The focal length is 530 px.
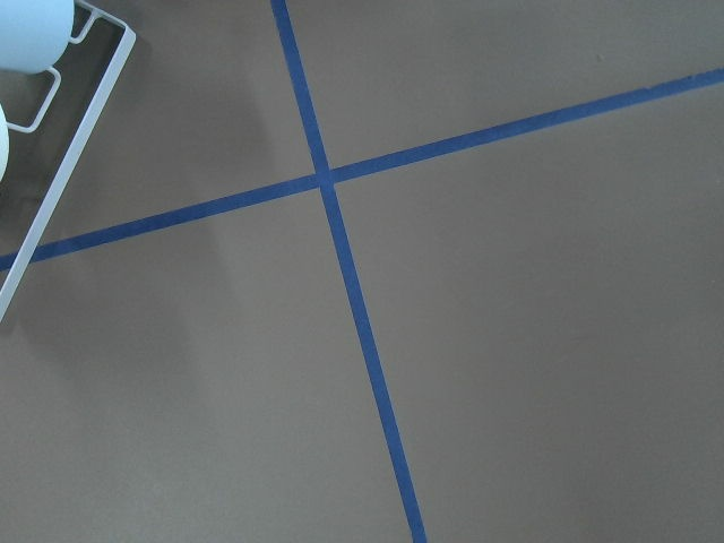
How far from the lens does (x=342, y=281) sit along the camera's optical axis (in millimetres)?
363

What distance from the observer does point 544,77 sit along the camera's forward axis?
0.363m

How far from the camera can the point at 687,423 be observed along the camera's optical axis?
1.225 ft

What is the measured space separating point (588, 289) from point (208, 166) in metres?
0.276

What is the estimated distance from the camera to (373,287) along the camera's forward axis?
1.194ft

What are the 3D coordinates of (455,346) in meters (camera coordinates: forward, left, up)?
(0.367, -0.065, -0.050)

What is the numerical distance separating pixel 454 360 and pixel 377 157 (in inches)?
5.91

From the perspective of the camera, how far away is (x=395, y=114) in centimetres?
36.1

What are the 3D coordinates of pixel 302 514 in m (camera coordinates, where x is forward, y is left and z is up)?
(0.368, 0.042, -0.167)

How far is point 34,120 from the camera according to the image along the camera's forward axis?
34.4 centimetres

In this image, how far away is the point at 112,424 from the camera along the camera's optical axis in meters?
0.362

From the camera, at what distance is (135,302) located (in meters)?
0.359

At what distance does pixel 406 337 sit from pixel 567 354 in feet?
0.373

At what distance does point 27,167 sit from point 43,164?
0.036 feet

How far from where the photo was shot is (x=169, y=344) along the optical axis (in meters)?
0.361

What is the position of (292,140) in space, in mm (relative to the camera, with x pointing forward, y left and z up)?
(359, 48, 91)

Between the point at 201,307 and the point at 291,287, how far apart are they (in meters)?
0.062

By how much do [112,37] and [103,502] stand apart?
31.6 centimetres
